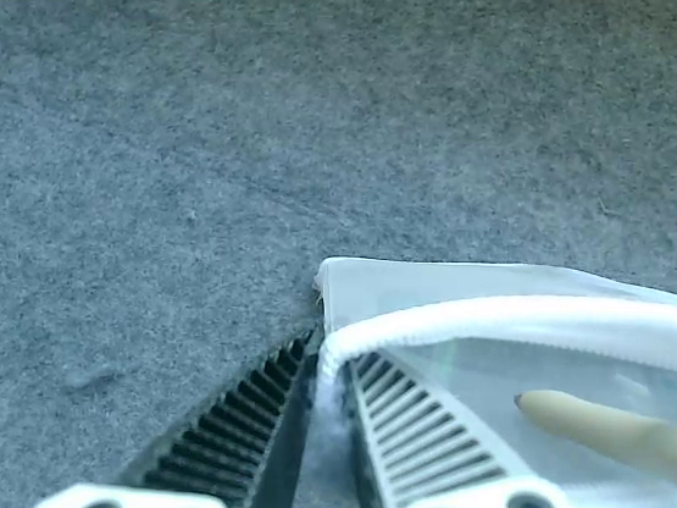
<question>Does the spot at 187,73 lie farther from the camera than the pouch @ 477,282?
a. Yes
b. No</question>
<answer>a. Yes</answer>
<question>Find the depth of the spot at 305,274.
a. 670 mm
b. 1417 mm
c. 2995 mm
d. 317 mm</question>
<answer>d. 317 mm</answer>
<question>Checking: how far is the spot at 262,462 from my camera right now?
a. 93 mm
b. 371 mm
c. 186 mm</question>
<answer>a. 93 mm</answer>
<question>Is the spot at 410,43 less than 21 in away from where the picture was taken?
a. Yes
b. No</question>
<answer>a. Yes</answer>
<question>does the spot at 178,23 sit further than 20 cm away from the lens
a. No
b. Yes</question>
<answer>b. Yes</answer>
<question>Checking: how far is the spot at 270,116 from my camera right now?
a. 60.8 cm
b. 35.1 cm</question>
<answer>b. 35.1 cm</answer>
